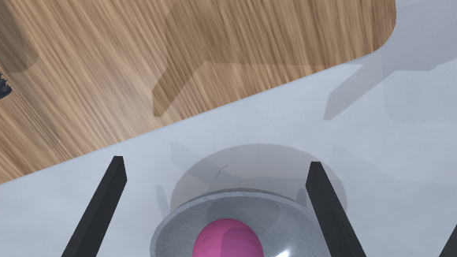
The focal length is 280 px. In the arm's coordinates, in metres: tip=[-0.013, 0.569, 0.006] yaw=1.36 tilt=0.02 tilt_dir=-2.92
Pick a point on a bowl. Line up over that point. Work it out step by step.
Bowl: at (276, 231)
Where the gripper would land: (216, 133)
Gap right in the picture: about 0.038 m
Gap up in the picture: about -0.069 m
Picture right, in the arm's axes = (cos(yaw), sin(yaw)) = (cos(1.36), sin(1.36)) = (0.209, 0.978)
Picture up, in the arm's axes = (-sin(yaw), cos(yaw)) = (-0.978, 0.209)
Move = gap right * picture right + gap up * picture up = 0.038 * (0.209, 0.978) + (-0.069) * (-0.978, 0.209) = (0.075, 0.023) m
New position = tip + move = (-0.013, 0.569) + (0.075, 0.023) = (0.062, 0.592) m
Length of the move = sqrt(0.075^2 + 0.023^2) = 0.078 m
Lined up before moving (within 0.02 m)? 0.078 >= 0.02, so no
